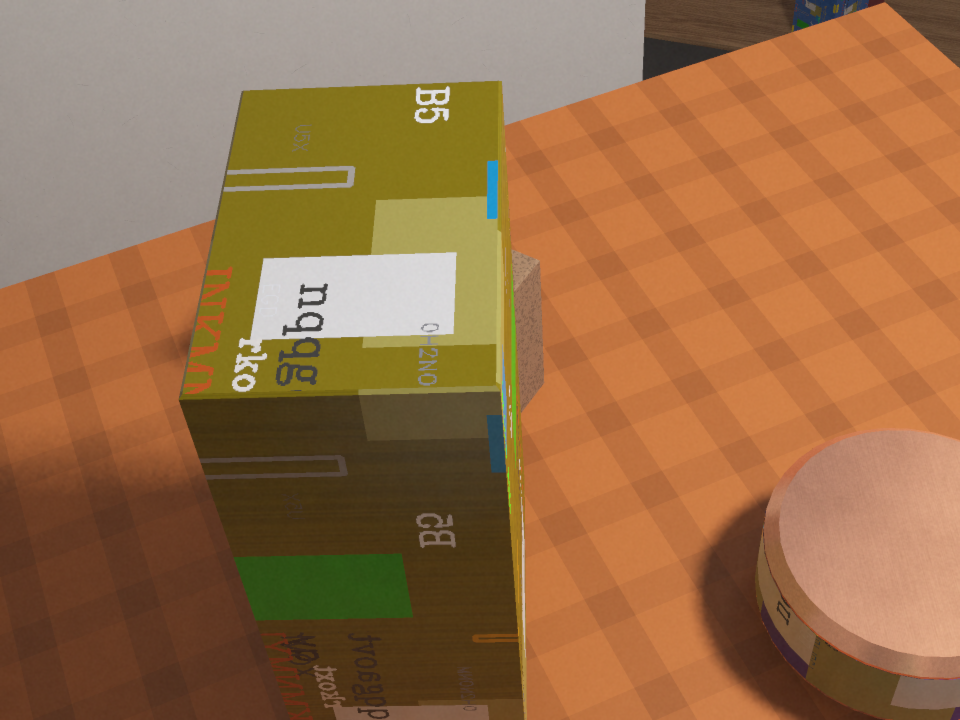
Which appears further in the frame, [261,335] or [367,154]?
[367,154]

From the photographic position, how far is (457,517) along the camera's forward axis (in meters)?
0.301

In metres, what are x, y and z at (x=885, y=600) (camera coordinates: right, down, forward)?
(0.112, 0.066, 0.379)

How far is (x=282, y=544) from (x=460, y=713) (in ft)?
0.295

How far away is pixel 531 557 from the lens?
436 mm

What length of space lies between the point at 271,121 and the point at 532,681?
0.184m

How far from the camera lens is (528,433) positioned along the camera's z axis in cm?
46.9

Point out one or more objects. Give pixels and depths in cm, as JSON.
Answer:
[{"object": "box", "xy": [369, 398], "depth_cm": 27.1}]

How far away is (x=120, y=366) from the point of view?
19.70 inches

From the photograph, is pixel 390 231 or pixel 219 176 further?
pixel 219 176

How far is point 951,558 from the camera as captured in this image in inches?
15.23

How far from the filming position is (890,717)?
0.387 meters

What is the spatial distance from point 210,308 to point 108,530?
0.626 ft

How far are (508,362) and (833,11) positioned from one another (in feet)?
5.169

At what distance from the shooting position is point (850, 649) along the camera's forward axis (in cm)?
37.3

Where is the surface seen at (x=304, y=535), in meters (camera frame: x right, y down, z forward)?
(-0.039, 0.039, 0.307)

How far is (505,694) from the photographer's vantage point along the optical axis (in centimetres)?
36.2
